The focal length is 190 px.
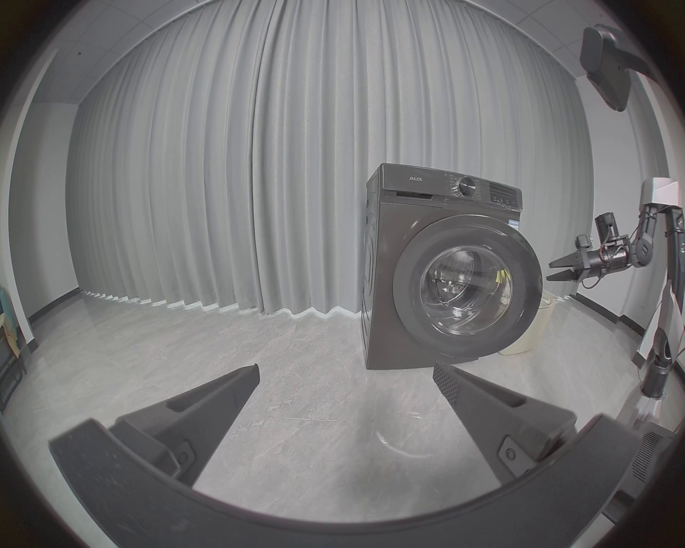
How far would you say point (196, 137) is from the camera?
0.83 m

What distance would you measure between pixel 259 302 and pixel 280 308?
0.16 meters

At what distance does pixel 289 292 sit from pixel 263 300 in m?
0.20

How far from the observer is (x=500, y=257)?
0.59m

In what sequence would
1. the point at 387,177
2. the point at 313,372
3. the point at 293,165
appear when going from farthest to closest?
1. the point at 293,165
2. the point at 313,372
3. the point at 387,177

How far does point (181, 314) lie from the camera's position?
3.776ft

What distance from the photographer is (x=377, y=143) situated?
926mm

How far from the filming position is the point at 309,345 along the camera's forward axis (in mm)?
965

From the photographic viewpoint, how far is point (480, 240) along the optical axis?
58.4cm

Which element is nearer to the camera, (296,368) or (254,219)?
(296,368)

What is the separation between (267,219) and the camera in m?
1.06

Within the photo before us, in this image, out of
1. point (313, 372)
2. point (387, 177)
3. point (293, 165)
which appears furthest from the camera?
point (293, 165)

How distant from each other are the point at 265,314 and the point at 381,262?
3.198ft

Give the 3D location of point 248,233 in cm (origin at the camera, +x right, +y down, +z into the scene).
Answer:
(-57.3, -24.9, 105.3)

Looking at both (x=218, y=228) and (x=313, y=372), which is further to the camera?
(x=218, y=228)

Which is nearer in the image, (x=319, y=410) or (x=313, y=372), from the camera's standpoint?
(x=319, y=410)

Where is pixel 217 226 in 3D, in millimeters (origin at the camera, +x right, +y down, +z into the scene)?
(-816, -309, 1059)

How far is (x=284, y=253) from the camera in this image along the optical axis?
44.86 inches

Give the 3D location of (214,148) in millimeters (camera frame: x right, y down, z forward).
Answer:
(-796, -786, 888)

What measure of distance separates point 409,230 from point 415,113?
88.5 centimetres

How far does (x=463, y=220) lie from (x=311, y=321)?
101.9 centimetres

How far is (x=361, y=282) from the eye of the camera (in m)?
1.18

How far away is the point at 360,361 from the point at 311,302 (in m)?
0.57
